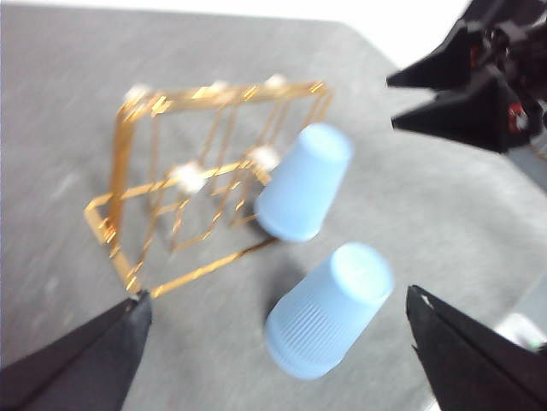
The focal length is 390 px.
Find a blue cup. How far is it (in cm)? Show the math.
Pixel: (314, 324)
Edges: (296, 286), (360, 333)
Size in the image = √((360 - 296)² + (333 - 286)²) = 79 px
Actual size ≈ 6.8 cm
Depth = focal length · actual size / size in the image = 390 · 6.8 / 79 = 33.6 cm
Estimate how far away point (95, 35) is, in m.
0.627
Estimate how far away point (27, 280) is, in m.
0.349
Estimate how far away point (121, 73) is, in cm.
59.1
